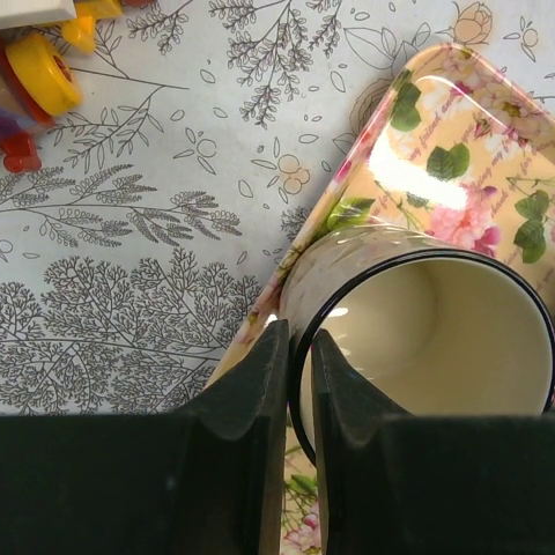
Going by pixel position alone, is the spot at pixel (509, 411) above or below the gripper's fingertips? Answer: below
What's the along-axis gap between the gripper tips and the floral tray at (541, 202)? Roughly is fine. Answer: 95 mm
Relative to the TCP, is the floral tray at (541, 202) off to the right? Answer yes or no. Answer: yes
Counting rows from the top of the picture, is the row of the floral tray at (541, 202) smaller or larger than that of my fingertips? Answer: smaller
